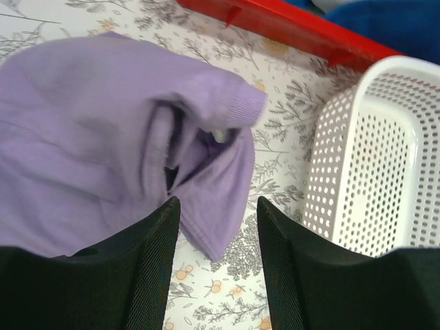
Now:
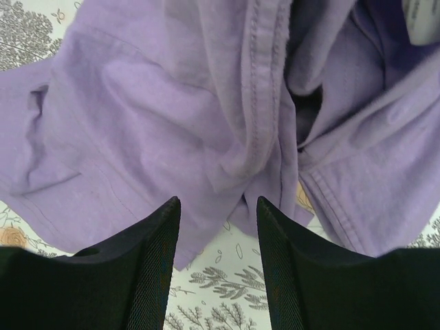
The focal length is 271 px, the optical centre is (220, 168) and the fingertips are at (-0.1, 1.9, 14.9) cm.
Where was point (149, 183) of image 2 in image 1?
[51, 237]
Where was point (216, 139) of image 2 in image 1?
[113, 195]
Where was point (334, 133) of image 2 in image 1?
[187, 182]
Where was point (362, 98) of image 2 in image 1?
[198, 162]
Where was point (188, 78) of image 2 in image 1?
[89, 157]
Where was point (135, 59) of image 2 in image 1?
[30, 140]
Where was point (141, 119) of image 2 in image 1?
[38, 186]
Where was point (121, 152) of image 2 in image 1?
[22, 217]
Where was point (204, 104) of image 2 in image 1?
[101, 173]
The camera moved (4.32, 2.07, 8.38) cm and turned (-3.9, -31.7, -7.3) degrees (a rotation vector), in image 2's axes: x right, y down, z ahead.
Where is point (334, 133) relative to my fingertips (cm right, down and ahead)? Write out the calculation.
Same point in image 1: (187, 182)
Lens distortion: small
With the camera's turn undone = (187, 182) rotated by (3.9, 31.7, 7.3) degrees = (344, 169)
Shift in y = 169 − 133 = 36 px
Pixels from centre = 169 − 168 = 1 px
Depth = (focal length × move down − pixels from centre × move ahead) / shift = (271 × 2.07 − 1 × 8.38) / 36 = (560.97 − 8.38) / 36 = 552.59 / 36 = 15.3 cm
Right of the camera = (x − centre x) × depth / focal length = (334 − 220) × 15.3 / 271 = 6.4 cm
Down from the camera = (y − centre y) × depth / focal length = (133 − 168) × 15.3 / 271 = -2.0 cm
Offset = (right, down, depth) − fingertips = (6.4, -2.0, 15.3) − (-0.1, 1.9, 14.9) = (6.5, -3.9, 0.4) cm
Would closing now pinch that exact spot? no
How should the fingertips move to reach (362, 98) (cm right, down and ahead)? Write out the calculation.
Same point in image 1: (198, 162)
Lens distortion: small
With the camera's turn undone = (198, 162) rotated by (3.9, 31.7, 7.3) degrees = (361, 149)
Shift in y = 149 − 98 = 51 px
Pixels from centre = 149 − 168 = -19 px
Depth = (focal length × move down − pixels from centre × move ahead) / shift = (271 × 2.07 − (-19) × 8.38) / 51 = (560.97 − (-159.22)) / 51 = 720.19 / 51 = 14.1 cm
Right of the camera = (x − centre x) × depth / focal length = (362 − 220) × 14.1 / 271 = 7.4 cm
Down from the camera = (y − centre y) × depth / focal length = (98 − 168) × 14.1 / 271 = -3.6 cm
Offset = (right, down, depth) − fingertips = (7.4, -3.6, 14.1) − (-0.1, 1.9, 14.9) = (7.5, -5.5, -0.8) cm
Would closing now pinch that exact spot? no
